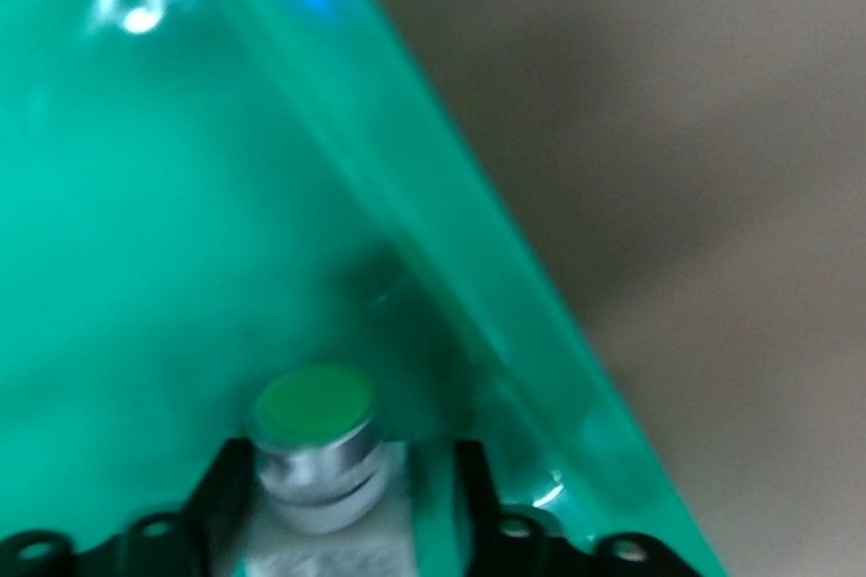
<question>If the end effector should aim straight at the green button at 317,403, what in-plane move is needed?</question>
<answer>I'd say 0.5 cm left and 3.2 cm up.</answer>
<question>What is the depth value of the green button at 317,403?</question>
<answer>It's about 12.6 cm away.</answer>
